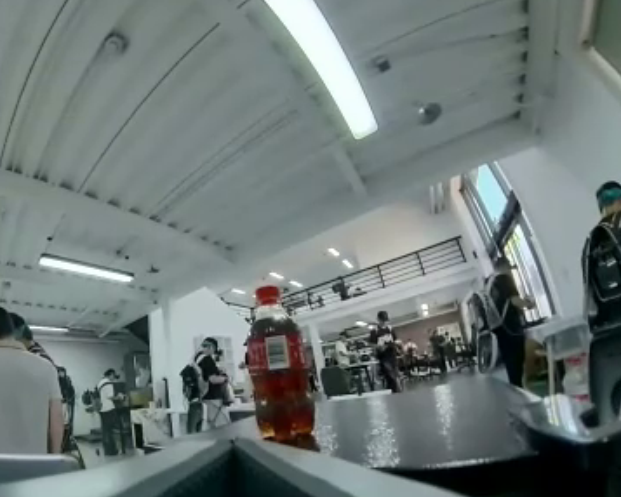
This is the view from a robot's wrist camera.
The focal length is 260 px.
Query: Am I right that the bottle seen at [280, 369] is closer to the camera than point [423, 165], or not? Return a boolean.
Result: True
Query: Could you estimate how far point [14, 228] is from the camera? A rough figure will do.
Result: ~1.7 m
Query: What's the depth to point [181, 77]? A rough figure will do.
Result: ~1.4 m
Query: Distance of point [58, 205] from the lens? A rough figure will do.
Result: ~1.6 m
